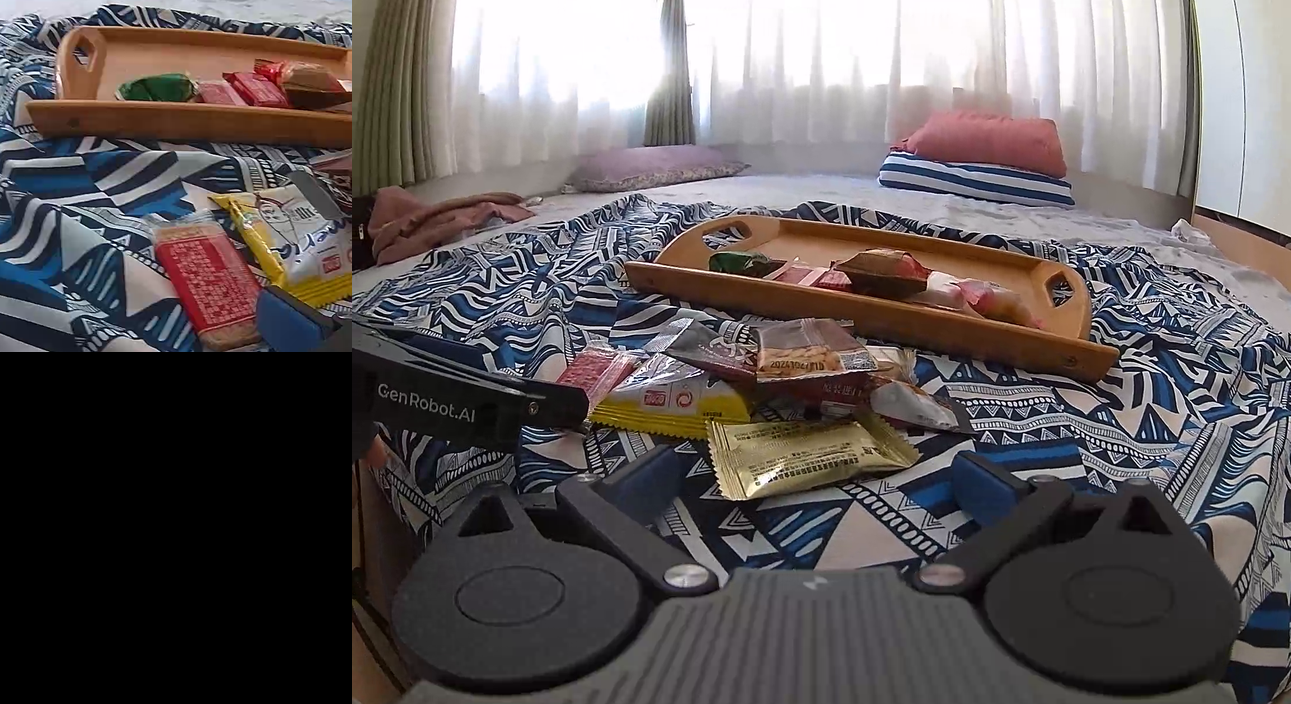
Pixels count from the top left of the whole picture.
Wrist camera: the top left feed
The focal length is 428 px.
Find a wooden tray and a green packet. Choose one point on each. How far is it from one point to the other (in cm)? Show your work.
Wooden tray: pixel (240, 122), depth ≈ 27.7 cm
Green packet: pixel (158, 86), depth ≈ 29.3 cm
Offset in the image plane ≈ 6.0 cm
Depth offset = 29.3 − 27.7 = 1.6 cm
Distance = √(offset in the image plane² + depth offset²) = √(6.0² + 1.6²) = 6.2 cm
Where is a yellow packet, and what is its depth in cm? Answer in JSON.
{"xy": [313, 250], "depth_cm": 16.5}
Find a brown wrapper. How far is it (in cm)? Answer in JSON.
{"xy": [316, 86], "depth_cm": 29.1}
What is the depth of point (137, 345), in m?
0.139
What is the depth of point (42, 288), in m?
0.160
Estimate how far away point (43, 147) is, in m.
0.274
